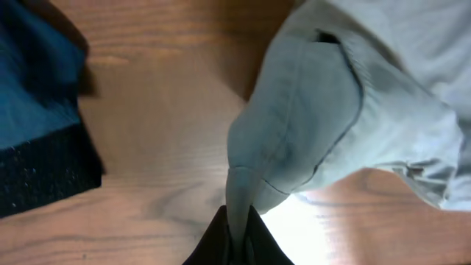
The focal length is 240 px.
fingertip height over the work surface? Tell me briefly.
The drop is 9 in.
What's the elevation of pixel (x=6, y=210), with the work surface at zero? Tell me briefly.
Its height is 2 in.
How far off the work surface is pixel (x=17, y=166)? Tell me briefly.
Its height is 2 in.
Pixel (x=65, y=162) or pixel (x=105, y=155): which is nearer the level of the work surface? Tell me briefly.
Pixel (x=105, y=155) is lower.
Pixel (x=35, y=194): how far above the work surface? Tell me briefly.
It's 2 in up.
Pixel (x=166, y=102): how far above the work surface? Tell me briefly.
Its height is 0 in.
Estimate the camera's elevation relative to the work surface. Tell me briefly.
The camera is at 13 in.
